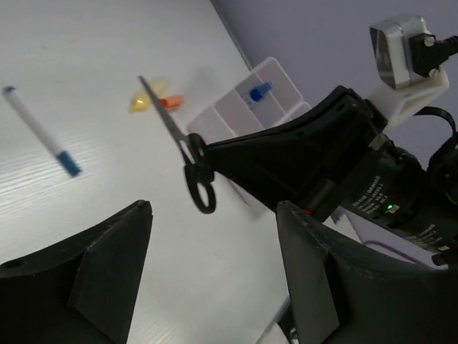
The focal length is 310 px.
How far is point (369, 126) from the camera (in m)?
0.201
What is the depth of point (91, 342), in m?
0.085
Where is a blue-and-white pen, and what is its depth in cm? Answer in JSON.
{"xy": [10, 94], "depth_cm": 35.0}
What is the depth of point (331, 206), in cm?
22.1
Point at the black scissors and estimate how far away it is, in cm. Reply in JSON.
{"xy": [197, 173], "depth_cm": 21.0}
